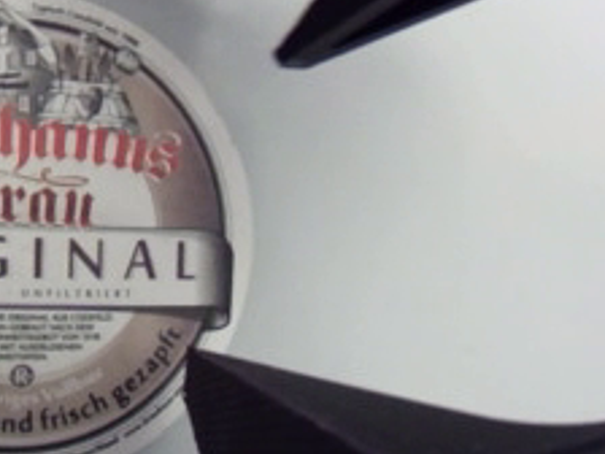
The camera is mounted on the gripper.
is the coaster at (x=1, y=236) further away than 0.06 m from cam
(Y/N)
Y.
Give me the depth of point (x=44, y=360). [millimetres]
Approximately 109 mm.
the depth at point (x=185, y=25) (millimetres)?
Approximately 130 mm.
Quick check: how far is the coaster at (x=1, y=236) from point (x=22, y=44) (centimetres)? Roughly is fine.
Approximately 4 cm.
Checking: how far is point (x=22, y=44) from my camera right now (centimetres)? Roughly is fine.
Approximately 11 cm.
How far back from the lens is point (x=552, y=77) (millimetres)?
Approximately 218 mm.
